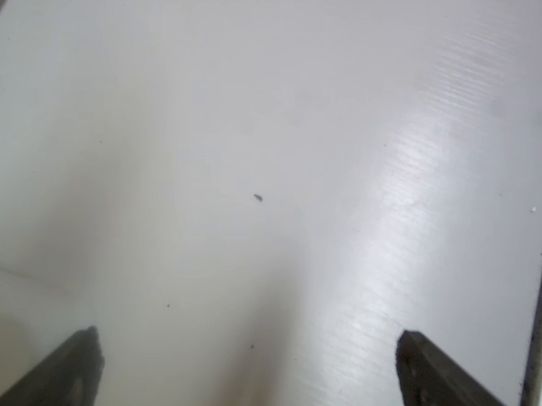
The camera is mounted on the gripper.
In this image, pixel [436, 117] is behind pixel [398, 347] by roughly 8 centimetres.
Looking at pixel [445, 108] and pixel [228, 396], the one further back is pixel [445, 108].
Pixel [475, 216] appears at a camera distance of 18 centimetres.
Pixel [456, 122] lies at roughly 19 centimetres from the camera.
The picture puts pixel [162, 85] at a depth of 17 centimetres.
